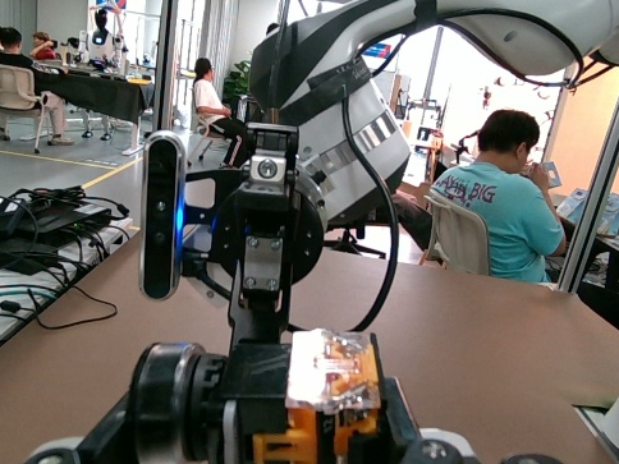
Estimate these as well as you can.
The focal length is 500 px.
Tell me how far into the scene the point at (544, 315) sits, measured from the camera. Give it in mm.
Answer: 1261 mm or so.
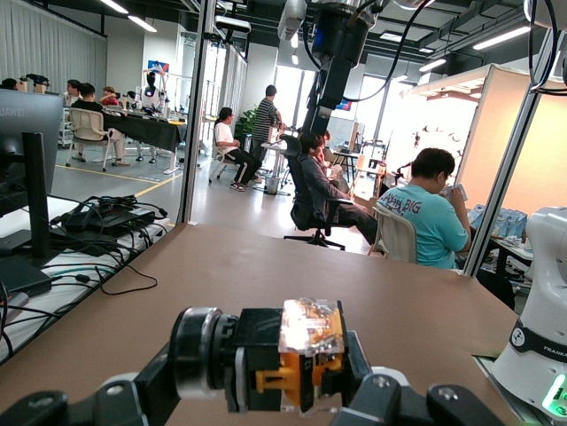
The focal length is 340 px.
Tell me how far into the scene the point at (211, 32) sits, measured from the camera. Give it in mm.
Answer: 1236 mm or so.
